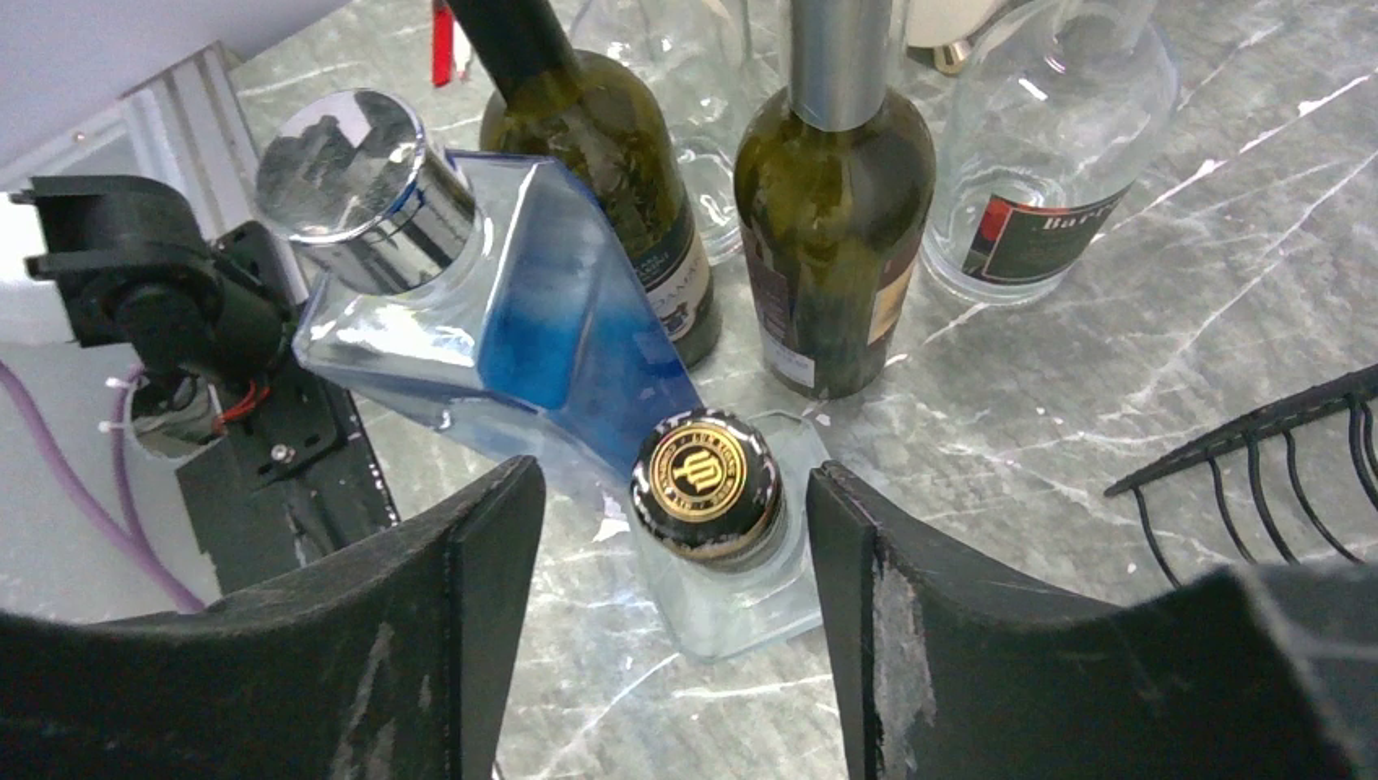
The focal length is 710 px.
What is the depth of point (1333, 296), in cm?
39.2
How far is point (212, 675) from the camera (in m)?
0.050
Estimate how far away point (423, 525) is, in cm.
10.3
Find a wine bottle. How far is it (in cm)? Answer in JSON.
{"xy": [834, 158], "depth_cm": 22.7}
